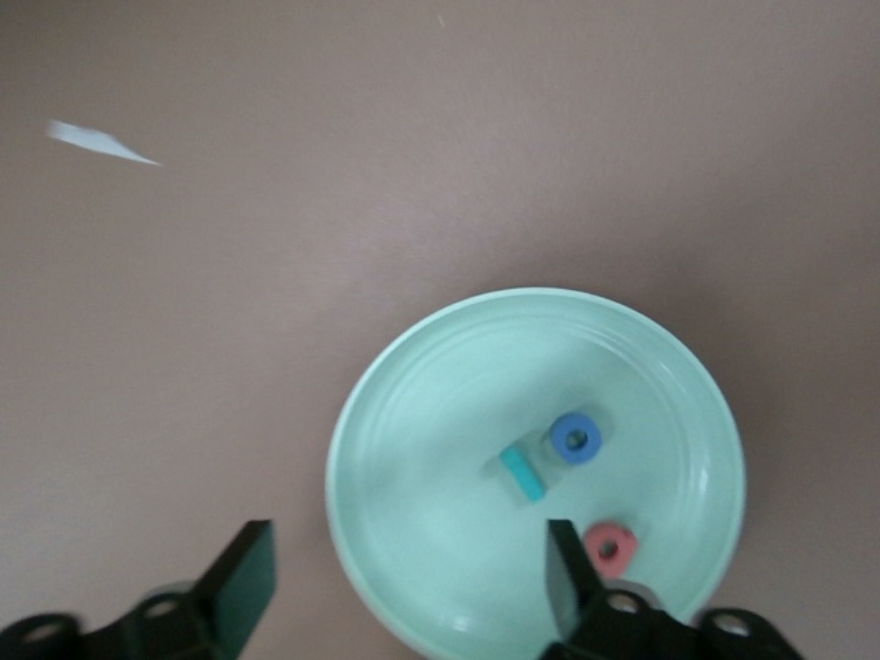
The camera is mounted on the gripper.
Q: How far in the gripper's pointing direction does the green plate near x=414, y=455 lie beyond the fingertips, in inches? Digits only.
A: 4.3
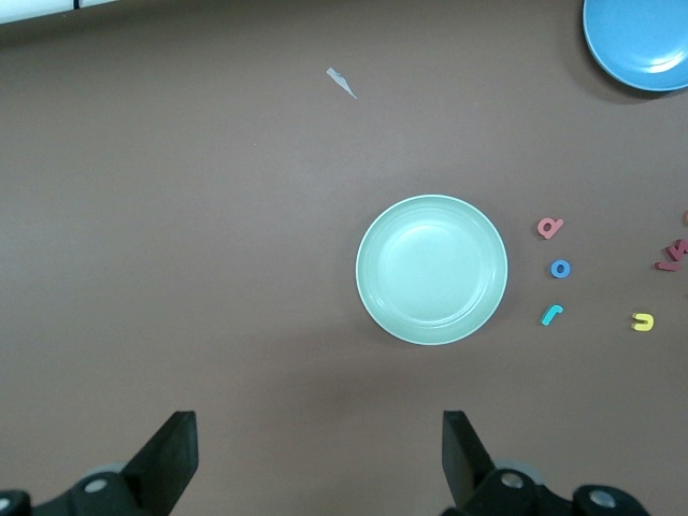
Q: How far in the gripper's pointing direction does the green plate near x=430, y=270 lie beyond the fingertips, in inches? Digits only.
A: 15.8
